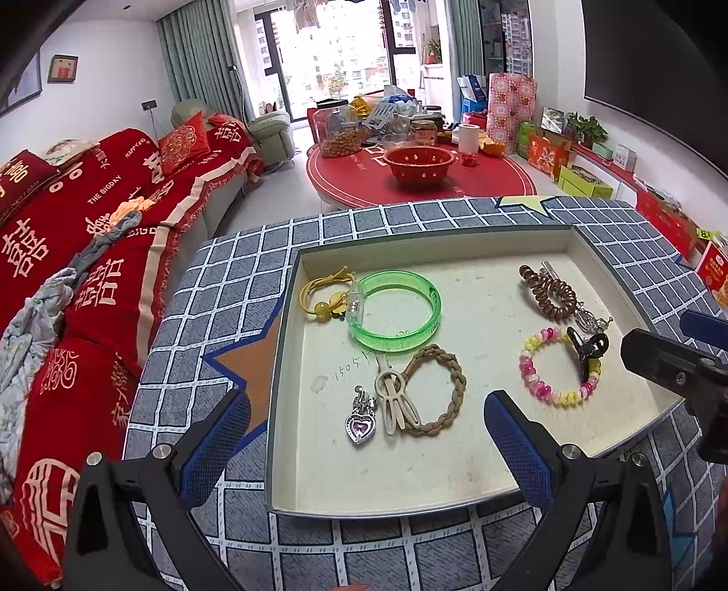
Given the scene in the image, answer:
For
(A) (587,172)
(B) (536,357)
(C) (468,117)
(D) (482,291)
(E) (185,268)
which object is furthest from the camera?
(C) (468,117)

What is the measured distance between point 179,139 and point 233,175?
0.587 metres

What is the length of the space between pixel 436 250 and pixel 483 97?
3041mm

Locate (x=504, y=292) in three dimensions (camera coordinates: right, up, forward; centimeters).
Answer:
(12.0, 1.7, 22.5)

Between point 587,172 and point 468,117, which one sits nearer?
point 587,172

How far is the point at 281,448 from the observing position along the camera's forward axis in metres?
0.142

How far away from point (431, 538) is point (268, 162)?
2479 millimetres

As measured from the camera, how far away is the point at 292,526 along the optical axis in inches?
5.01

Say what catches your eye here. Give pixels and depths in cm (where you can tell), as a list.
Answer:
- round red table [436, 195]
- brown braided tie [444, 391]
- yellow bead hair tie [321, 296]
- heart pendant [361, 425]: 16.3 cm
- beige clip [397, 405]: 16.4 cm
- red sofa [152, 277]: 71.1 cm

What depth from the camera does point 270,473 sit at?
0.401 ft

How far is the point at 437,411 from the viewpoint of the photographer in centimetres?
16.6

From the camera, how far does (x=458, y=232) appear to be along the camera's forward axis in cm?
24.2

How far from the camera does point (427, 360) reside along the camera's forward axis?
0.191 meters

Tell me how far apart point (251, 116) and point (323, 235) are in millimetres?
3117

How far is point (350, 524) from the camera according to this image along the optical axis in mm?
127

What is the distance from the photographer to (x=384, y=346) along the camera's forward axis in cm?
19.5

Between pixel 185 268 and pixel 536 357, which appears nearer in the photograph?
pixel 536 357

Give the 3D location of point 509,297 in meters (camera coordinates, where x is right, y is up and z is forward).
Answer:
(0.122, 0.012, 0.220)
